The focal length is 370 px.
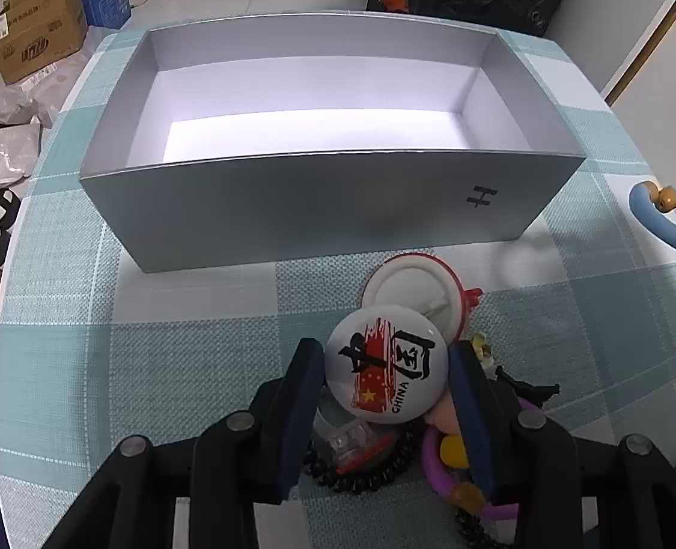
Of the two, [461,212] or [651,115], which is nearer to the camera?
[461,212]

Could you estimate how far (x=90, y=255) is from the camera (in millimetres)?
146

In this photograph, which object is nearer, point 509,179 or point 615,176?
point 509,179

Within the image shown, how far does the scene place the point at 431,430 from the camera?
0.12m

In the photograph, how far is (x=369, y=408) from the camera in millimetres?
113

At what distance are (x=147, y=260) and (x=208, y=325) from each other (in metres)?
0.04

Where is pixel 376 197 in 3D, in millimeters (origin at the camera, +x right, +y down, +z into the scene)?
(13, -26, 123)

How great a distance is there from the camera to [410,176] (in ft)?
0.38

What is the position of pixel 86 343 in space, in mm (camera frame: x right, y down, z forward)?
(-108, 30, 129)

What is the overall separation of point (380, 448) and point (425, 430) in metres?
0.02

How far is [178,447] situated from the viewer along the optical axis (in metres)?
0.08

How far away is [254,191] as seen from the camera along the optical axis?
11.1cm

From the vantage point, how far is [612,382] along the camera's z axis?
0.453 feet

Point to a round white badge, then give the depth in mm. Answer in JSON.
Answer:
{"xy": [387, 371], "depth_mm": 113}

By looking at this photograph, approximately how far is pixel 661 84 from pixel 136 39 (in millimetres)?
590

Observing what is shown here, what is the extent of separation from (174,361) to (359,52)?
167 millimetres

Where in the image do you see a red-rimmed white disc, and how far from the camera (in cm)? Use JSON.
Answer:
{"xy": [414, 287], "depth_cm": 13.3}

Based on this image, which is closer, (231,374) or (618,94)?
(231,374)

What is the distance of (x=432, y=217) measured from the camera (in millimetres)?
140
